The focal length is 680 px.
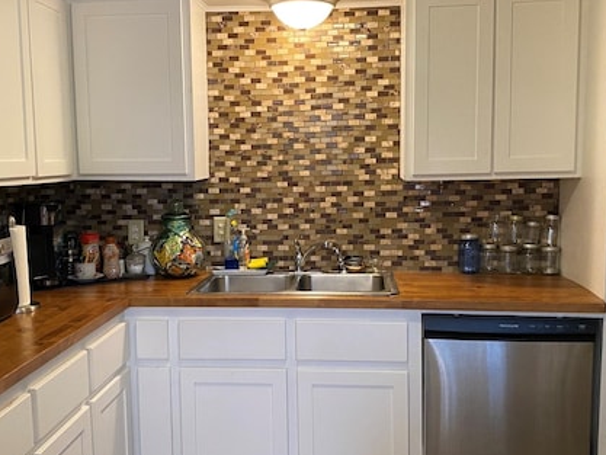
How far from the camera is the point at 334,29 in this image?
3.05 metres

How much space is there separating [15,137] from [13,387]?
93 cm

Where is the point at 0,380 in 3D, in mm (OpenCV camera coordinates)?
(-727, 367, 1603)

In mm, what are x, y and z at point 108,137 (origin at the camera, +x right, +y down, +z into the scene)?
(-808, -373, 2804)

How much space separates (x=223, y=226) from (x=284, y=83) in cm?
71

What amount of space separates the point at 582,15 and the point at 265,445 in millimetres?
2043

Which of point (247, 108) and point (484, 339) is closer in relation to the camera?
point (484, 339)

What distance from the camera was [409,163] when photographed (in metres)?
2.76

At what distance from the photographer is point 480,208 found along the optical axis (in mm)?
3056

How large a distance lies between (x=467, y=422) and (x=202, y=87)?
5.73 ft

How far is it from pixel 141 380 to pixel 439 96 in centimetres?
161

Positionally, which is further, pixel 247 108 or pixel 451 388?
pixel 247 108

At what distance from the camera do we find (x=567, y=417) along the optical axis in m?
2.49

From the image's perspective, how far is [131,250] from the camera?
3125mm

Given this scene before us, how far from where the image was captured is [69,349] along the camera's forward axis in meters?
2.07

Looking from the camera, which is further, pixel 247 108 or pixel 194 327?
pixel 247 108

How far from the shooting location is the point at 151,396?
2609 mm

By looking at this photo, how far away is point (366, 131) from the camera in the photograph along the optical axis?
10.1 feet

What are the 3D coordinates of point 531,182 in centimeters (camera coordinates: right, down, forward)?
(99, -20, 302)

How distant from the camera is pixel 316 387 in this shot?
8.42 ft

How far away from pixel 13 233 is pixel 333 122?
1.45 m
